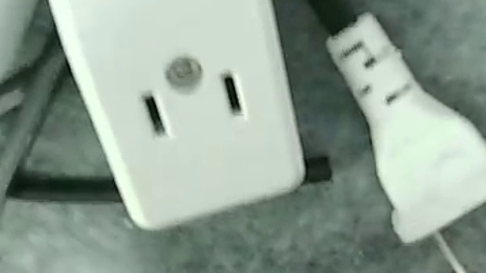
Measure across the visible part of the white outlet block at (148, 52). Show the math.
Actual span ≈ 3.0 cm
Edges: (74, 74), (275, 16)
Span in pixels = √((275 − 74)² + (74 − 16)²) = 209 px
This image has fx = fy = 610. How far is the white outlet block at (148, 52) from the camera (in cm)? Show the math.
Depth = focal length × actual span / span in pixels = 610 × 3.0 / 209 = 8.8 cm
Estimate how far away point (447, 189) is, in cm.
10.7
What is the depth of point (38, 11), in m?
0.110
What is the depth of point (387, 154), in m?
0.108
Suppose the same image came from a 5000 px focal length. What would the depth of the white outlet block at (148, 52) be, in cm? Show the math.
Depth = focal length × actual span / span in pixels = 5000 × 3.0 / 209 = 71.8 cm
